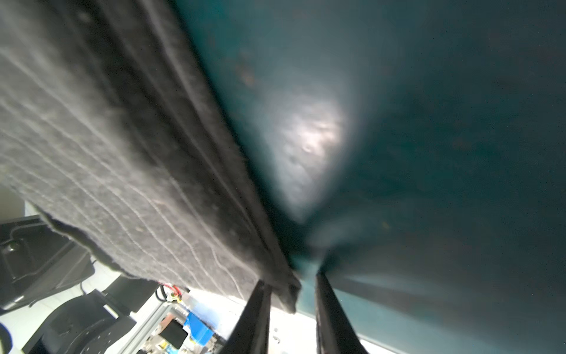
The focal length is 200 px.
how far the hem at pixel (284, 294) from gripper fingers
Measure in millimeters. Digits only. 5
